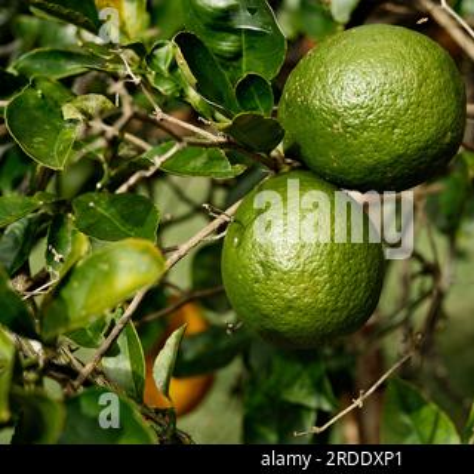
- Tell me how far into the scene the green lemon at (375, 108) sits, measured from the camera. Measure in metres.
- 0.550 metres
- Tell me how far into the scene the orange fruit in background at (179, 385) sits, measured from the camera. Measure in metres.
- 0.824 metres
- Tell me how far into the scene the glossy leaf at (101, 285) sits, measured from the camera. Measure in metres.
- 0.486 metres
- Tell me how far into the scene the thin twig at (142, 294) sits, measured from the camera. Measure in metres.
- 0.530 metres
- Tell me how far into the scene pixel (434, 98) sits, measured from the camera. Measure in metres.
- 0.553 metres
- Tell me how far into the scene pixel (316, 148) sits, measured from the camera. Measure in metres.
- 0.564 metres
